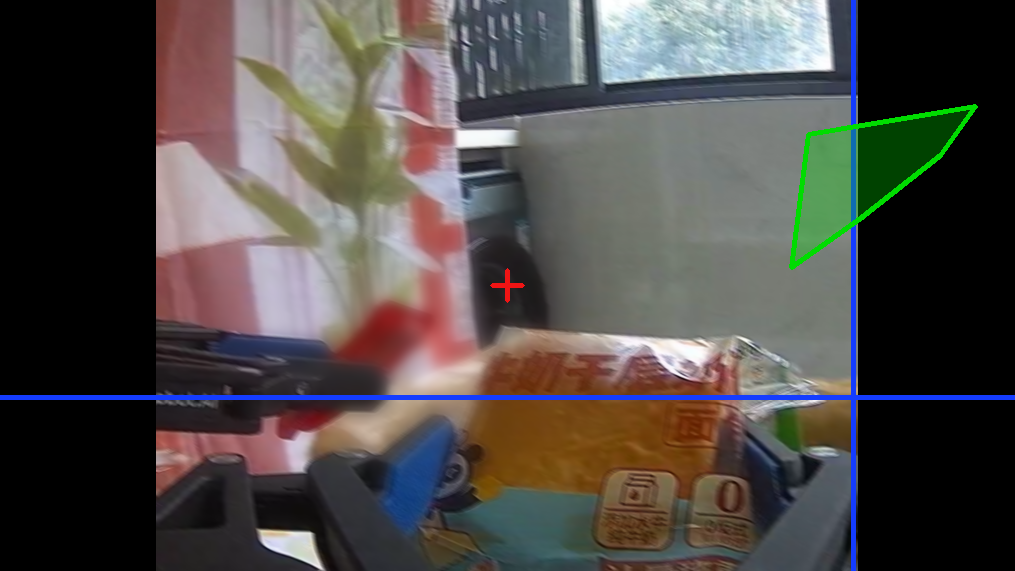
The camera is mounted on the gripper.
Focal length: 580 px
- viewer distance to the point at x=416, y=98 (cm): 83
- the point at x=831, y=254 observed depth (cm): 122
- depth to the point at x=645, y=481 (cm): 11
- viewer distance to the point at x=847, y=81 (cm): 121
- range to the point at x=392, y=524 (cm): 7
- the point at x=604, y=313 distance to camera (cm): 157
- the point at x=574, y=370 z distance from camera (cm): 13
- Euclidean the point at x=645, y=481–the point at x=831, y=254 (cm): 134
